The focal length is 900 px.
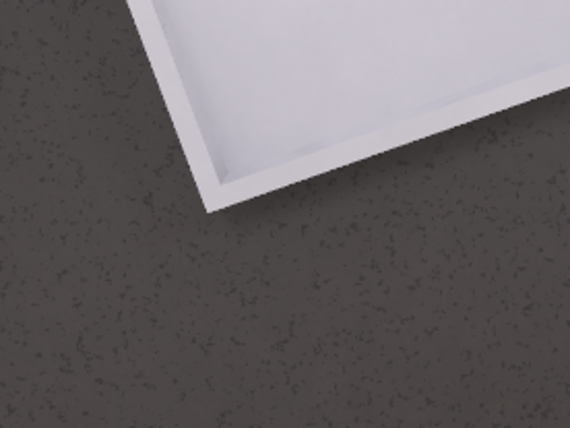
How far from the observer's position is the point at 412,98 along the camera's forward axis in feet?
0.619

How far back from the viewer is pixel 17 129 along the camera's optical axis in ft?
0.643

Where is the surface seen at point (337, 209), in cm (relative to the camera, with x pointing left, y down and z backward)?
(-1.2, -0.1, -19.7)

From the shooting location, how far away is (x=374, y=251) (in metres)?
0.199

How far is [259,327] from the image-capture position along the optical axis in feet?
0.667

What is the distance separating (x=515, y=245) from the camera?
0.198 meters

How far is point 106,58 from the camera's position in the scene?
0.192 meters

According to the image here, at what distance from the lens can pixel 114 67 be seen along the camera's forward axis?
19.3 centimetres

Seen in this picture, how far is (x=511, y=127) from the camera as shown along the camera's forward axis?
192 millimetres

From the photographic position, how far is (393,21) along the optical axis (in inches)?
7.31
